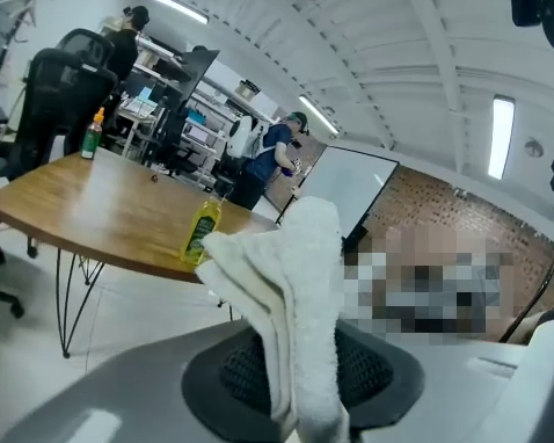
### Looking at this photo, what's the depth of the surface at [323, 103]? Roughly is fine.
3.5 m.

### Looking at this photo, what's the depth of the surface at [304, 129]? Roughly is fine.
1.7 m.

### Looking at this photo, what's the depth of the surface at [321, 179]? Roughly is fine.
2.1 m.

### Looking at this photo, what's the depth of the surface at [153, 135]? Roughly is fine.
1.9 m.

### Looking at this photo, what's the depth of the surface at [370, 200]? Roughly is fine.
1.5 m.

